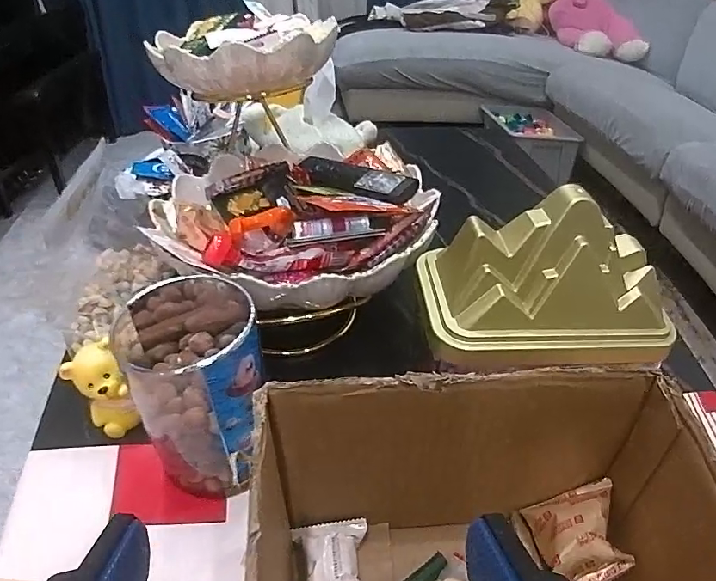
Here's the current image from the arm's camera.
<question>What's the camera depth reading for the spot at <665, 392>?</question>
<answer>26.8 centimetres.</answer>
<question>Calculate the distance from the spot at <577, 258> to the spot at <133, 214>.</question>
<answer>43.3 centimetres.</answer>
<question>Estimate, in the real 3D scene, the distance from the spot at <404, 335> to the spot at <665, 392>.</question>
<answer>29.4 centimetres.</answer>
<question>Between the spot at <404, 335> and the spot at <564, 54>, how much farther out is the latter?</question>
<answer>128.1 centimetres.</answer>
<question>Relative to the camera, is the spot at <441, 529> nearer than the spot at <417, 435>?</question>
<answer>No.</answer>
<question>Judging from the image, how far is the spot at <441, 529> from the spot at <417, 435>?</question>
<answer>10.9 centimetres.</answer>
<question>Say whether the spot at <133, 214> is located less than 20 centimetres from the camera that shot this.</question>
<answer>No.</answer>
